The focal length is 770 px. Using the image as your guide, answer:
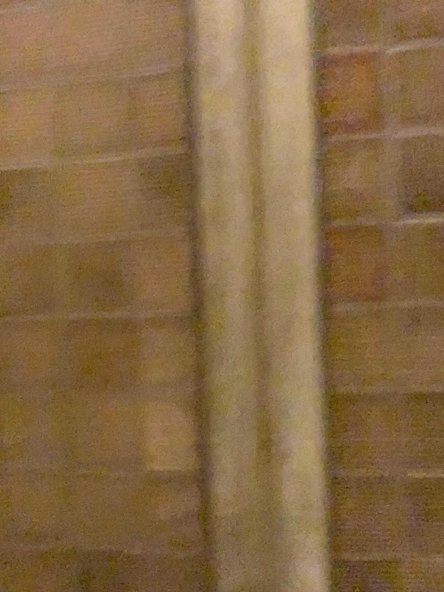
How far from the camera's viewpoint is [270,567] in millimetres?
2328

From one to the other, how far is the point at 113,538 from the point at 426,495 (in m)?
0.99

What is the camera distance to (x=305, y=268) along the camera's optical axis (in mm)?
2319

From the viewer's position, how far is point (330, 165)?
2.34m

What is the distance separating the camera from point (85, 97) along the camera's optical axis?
8.09 feet

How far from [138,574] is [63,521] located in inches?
11.8

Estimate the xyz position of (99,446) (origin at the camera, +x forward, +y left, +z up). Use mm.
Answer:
(2452, 396, -486)

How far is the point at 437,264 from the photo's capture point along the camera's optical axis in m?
2.31

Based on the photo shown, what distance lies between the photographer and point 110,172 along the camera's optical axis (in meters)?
2.45

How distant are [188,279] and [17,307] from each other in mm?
593

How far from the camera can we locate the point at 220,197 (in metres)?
2.35

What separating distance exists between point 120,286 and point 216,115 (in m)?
0.61

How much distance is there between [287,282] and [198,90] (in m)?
0.65

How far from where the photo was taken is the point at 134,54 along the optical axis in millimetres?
2431

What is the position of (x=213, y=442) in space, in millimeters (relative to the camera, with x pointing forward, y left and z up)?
(2352, 27, -453)

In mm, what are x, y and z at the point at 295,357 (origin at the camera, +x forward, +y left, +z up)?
(2309, -219, -185)

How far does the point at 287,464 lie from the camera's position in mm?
2313

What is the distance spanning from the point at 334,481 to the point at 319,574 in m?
0.29
